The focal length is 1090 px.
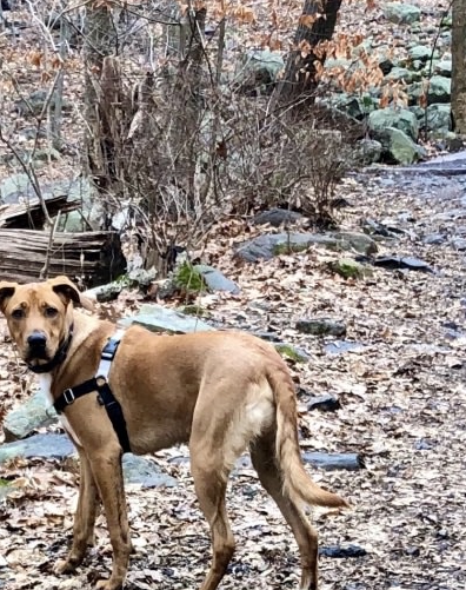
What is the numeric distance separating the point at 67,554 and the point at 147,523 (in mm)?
637

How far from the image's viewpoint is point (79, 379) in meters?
5.51

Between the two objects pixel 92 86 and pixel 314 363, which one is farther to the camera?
pixel 92 86

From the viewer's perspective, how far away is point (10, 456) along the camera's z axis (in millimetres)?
7079

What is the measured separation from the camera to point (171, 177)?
443 inches

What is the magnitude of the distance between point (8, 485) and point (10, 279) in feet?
14.4

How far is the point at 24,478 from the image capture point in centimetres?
676

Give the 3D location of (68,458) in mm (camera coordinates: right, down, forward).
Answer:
(-1091, 1086, 7134)

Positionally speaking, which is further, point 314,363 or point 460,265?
point 460,265

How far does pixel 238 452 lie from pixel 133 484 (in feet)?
6.34

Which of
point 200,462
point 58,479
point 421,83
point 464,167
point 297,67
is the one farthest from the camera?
point 421,83

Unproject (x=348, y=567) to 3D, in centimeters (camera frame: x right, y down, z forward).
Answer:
(63, 147, 584)

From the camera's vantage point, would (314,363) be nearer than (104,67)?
Yes

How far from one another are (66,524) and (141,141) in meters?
5.53

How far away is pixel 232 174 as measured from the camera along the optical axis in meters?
13.0

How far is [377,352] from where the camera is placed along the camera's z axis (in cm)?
967

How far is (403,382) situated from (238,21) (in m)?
5.39

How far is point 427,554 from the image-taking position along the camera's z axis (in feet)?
19.5

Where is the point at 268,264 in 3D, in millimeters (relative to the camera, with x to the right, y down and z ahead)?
(381, -322, 11738)

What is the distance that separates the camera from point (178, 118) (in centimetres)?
1145

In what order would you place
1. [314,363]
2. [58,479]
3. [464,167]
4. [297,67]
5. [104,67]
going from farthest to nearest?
1. [464,167]
2. [297,67]
3. [104,67]
4. [314,363]
5. [58,479]

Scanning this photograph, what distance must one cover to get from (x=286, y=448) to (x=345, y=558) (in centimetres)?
117

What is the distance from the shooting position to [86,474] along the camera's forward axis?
5.64 meters
